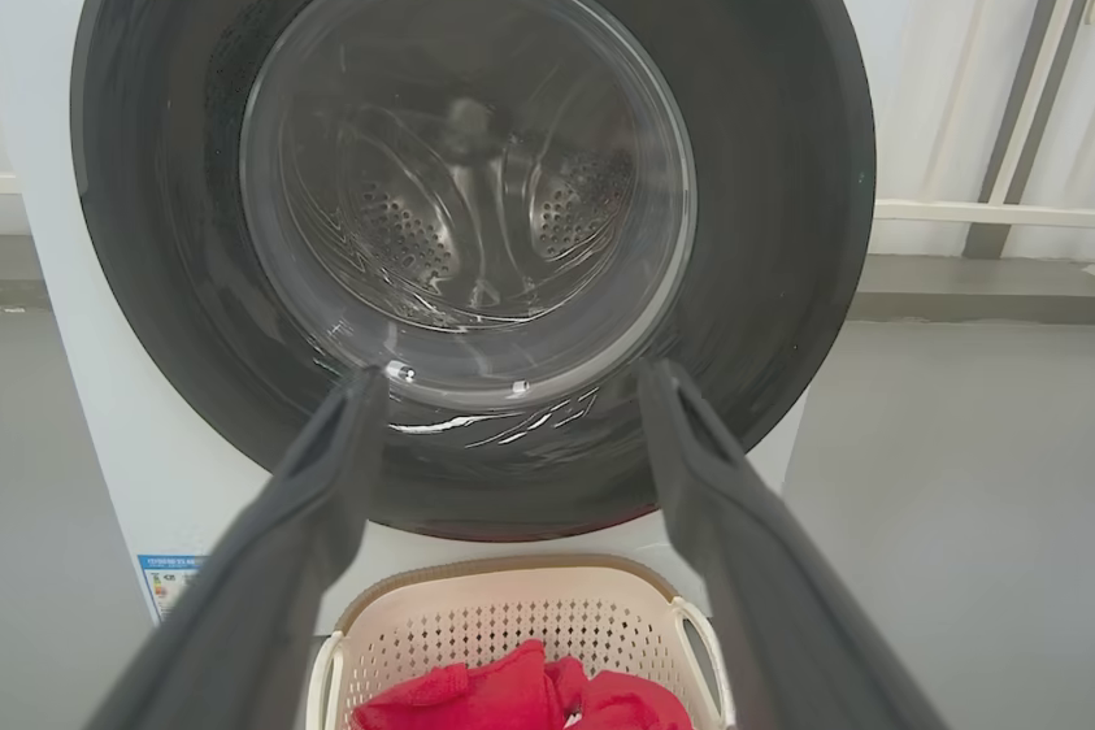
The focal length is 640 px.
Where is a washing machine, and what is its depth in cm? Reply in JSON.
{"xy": [446, 72], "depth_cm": 42.9}
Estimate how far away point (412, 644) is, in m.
0.57
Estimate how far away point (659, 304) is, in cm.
46.6
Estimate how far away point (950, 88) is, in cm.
142.1
